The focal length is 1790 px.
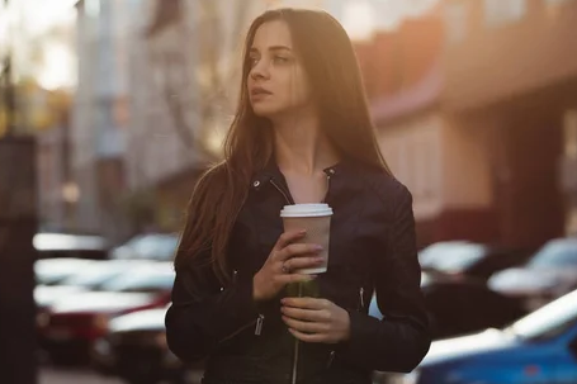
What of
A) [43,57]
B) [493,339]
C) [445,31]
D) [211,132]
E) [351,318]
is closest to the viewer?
[351,318]

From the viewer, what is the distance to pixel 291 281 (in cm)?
389

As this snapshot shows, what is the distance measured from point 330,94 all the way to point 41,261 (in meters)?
36.3

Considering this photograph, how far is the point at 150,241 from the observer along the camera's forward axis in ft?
170

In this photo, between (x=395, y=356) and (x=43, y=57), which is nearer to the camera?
(x=395, y=356)

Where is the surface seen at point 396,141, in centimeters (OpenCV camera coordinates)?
(371, -174, 6163)

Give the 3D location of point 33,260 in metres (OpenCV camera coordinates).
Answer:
(-1.68, 0.45, 11.89)

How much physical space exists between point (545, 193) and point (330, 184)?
44.9 metres

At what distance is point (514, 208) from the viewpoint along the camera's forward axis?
49.3 meters

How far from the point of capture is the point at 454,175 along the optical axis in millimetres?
54199

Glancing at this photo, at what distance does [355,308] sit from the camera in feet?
13.7

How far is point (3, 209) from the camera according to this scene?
1179 centimetres

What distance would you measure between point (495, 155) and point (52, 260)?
1585 centimetres

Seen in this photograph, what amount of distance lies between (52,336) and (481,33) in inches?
783

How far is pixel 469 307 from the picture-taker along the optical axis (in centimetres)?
1891

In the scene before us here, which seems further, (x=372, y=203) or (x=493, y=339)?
(x=493, y=339)

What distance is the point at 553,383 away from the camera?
483 inches

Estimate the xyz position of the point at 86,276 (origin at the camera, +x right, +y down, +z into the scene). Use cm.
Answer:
(-392, 165, 3495)

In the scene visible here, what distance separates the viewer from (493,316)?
750 inches

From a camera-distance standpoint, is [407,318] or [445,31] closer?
[407,318]

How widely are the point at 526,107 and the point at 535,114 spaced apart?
8.28 ft

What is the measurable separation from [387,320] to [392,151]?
58302 millimetres

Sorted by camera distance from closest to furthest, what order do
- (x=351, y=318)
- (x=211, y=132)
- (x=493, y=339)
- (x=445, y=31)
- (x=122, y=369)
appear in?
(x=351, y=318), (x=493, y=339), (x=122, y=369), (x=445, y=31), (x=211, y=132)
